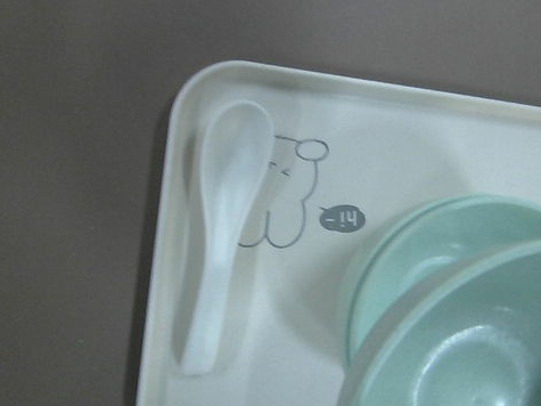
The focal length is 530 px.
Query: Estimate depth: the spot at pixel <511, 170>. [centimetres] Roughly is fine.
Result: 33
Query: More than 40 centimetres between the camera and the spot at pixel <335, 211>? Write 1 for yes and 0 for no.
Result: 0
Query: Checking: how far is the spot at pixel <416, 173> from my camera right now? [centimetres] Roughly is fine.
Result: 31
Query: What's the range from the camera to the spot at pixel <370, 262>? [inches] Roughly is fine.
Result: 12
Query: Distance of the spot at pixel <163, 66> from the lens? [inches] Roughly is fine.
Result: 11
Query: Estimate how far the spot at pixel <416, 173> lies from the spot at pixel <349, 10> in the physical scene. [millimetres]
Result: 102
